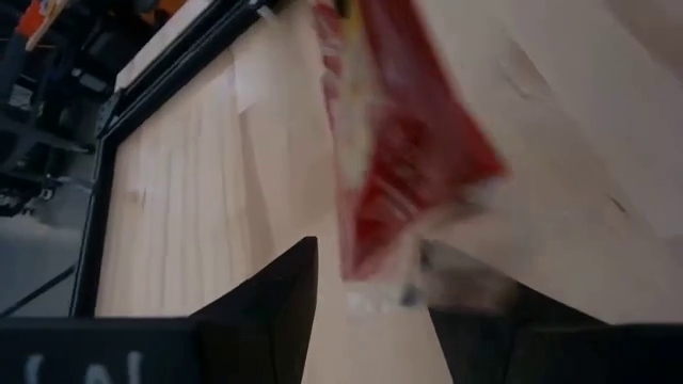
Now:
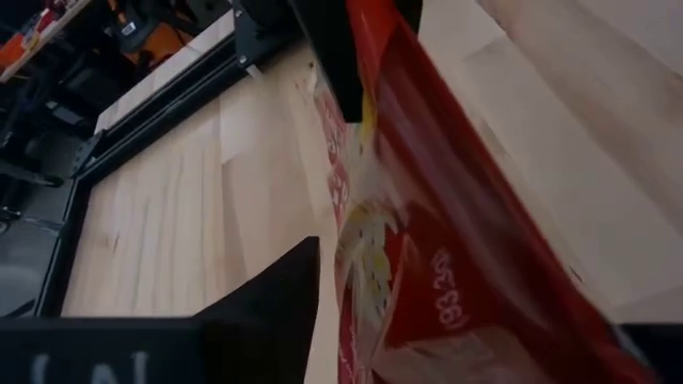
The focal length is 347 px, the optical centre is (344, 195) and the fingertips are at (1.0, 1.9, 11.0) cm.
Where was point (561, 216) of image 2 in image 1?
[601, 140]
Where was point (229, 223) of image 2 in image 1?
[250, 173]
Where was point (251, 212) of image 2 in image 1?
[270, 161]
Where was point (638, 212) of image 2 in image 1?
out of view
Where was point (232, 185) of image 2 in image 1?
[250, 134]
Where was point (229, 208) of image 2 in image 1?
[249, 158]
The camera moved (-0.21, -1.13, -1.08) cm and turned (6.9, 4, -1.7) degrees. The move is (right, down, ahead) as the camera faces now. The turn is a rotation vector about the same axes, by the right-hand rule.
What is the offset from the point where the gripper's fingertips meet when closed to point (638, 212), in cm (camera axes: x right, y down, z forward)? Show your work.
In image 1: out of view, so can't triangulate
Depth by eye: about 17.1 cm
Right of the camera: about 14.7 cm
Down from the camera: about 0.9 cm
Offset = (right, down, depth) - fingertips = (14.7, 0.9, 17.1) - (1.0, 1.9, 11.0) = (13.7, -1.0, 6.1) cm
Is that point where the fingertips would close? no
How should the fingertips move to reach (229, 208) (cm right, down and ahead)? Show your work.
In image 1: (249, 158)
Lens distortion: small
Without the rotation = (249, 158) rotated by (-6.9, -4, 1.7) degrees = (224, 196)
Disparity in y = 196 - 208 = -12 px
Pixels from centre = 196 - 195 = 1 px
Depth = (focal length * move down - pixels from centre * move ahead) / disparity = (347 * (-1.13) - 1 * (-1.08)) / (-12) = (-392.11 - (-1.08)) / (-12) = -391.03 / (-12) = 32.6 cm
Right of the camera = (x - centre x) * depth / focal length = (229 - 344) * 32.6 / 347 = -10.8 cm
Down from the camera = (y - centre y) * depth / focal length = (208 - 195) * 32.6 / 347 = 1.2 cm
Offset = (right, down, depth) - fingertips = (-10.8, 1.2, 32.6) - (1.0, 1.9, 11.0) = (-11.8, -0.7, 21.6) cm
Is that point where the fingertips would close? no
